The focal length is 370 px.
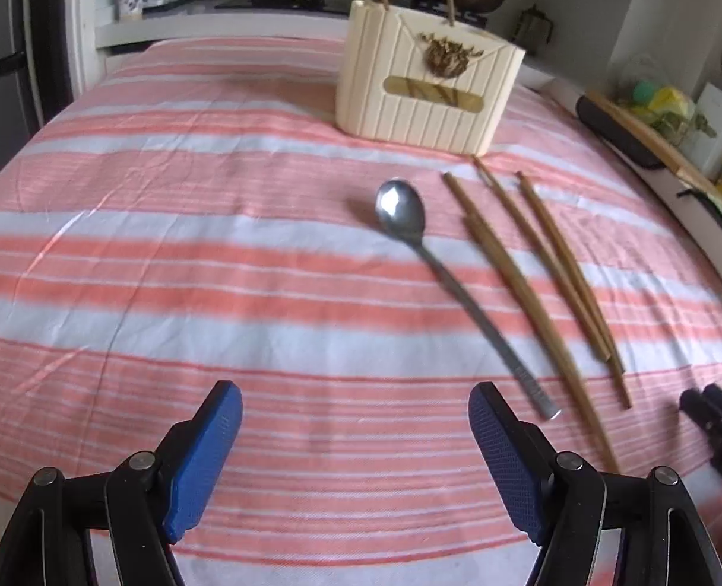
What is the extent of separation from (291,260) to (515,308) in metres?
0.138

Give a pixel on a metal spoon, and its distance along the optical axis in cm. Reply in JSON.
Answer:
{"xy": [403, 216], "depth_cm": 23.3}

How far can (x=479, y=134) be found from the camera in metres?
0.325

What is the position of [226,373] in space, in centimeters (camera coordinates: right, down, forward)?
(-6.0, 3.6, 15.3)

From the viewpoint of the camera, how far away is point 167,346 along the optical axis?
15.4cm

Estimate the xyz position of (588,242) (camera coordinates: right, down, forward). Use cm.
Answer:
(21.1, -4.6, 29.2)

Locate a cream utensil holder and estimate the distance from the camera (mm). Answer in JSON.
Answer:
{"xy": [428, 82], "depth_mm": 283}

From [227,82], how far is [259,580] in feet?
1.550

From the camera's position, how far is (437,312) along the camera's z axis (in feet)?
0.656

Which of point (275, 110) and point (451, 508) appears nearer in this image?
point (451, 508)

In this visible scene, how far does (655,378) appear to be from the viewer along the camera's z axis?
0.200 metres

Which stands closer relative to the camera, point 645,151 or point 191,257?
point 191,257

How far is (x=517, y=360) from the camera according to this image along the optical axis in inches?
7.36

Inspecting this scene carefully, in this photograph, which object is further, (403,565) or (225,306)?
(225,306)

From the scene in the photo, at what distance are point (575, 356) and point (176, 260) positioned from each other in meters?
0.245

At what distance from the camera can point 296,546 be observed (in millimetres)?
110

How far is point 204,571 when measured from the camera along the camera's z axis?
0.095 metres

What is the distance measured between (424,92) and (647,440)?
32.4 centimetres

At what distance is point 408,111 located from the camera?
306 millimetres
